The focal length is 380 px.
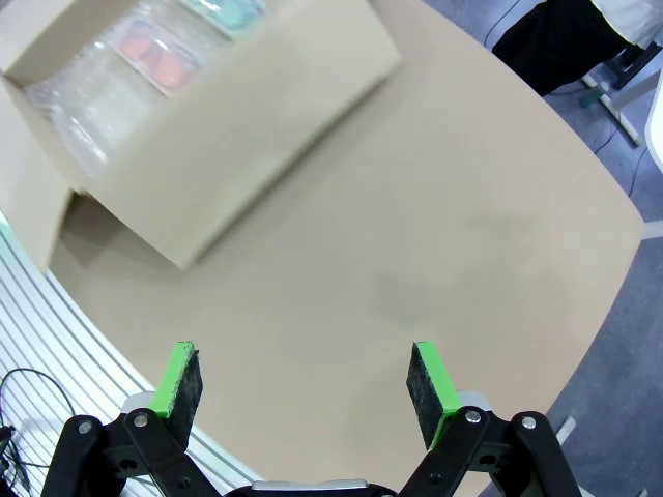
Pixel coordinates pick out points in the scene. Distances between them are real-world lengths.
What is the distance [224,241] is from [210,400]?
6.85 inches

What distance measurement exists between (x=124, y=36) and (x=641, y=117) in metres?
2.170

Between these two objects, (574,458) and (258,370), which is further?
(574,458)

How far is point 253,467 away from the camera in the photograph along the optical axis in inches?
14.69

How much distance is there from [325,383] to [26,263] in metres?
0.407

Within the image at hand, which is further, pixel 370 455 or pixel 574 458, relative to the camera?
pixel 574 458

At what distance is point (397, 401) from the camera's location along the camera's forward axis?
38.7cm

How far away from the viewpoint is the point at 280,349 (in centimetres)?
38.5

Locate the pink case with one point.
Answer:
(156, 57)

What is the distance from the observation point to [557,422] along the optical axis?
1153 mm

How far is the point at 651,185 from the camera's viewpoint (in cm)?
134.6

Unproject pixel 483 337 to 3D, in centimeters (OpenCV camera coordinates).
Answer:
(17.2, 9.2, 39.8)

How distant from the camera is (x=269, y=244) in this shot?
391 millimetres

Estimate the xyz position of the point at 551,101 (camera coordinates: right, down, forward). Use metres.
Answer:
(0.953, -0.667, 1.345)

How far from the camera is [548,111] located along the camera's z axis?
1.421ft

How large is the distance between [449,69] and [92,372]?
576mm

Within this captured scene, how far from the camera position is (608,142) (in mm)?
1346
